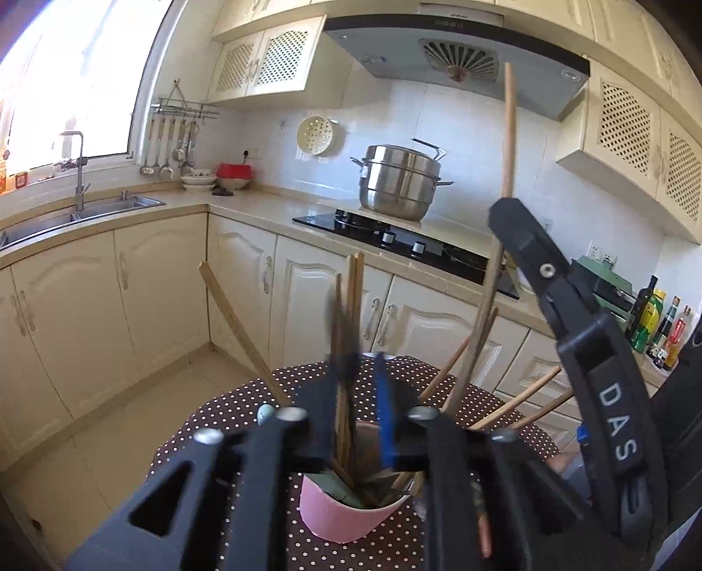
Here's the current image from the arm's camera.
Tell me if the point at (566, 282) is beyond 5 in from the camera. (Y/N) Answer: N
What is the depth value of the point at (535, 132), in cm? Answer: 82.1 cm
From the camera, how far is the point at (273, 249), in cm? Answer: 88.4 cm
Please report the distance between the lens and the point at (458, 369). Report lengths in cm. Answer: 71.8 cm
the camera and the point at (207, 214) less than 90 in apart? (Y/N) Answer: Y
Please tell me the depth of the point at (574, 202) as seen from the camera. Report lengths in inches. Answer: 33.1 in
